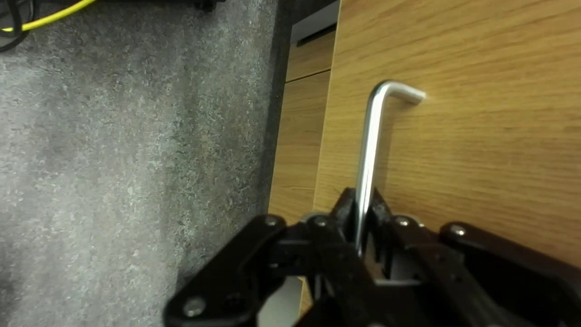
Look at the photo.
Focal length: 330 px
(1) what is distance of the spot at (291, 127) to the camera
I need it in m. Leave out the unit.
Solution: 0.781
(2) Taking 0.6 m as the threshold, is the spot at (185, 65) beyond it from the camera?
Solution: yes
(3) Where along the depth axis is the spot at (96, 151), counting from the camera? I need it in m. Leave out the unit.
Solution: 0.735
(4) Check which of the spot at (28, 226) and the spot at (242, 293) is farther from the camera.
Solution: spot at (28, 226)
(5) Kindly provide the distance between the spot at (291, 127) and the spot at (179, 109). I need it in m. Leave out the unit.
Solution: 0.278
